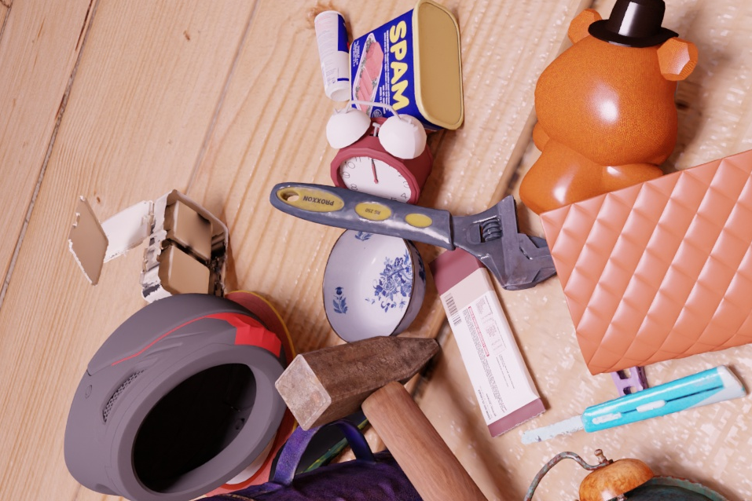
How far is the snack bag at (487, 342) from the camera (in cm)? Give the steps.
Edge pixels: (450, 251), (519, 425)
Physical size across the view ≈ 15.1 cm
Size in the image = sqrt((519 - 450)^2 + (425 - 251)^2) = 187 px
Focal length ≈ 720 px
Distance = focal length * physical size / size in the image = 720 * 15.1 / 187 = 58.1 cm
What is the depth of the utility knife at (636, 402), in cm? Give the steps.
Edge pixels: (522, 435), (742, 382)
Physical size across the view ≈ 14.9 cm
Size in the image = sqrt((742 - 522)^2 + (435 - 382)^2) = 226 px
Distance = focal length * physical size / size in the image = 720 * 14.9 / 226 = 47.5 cm
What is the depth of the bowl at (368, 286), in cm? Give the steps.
Edge pixels: (354, 230), (354, 341)
Physical size across the view ≈ 9.9 cm
Size in the image = 341 - 230 = 111 px
Distance = focal length * physical size / size in the image = 720 * 9.9 / 111 = 64.2 cm
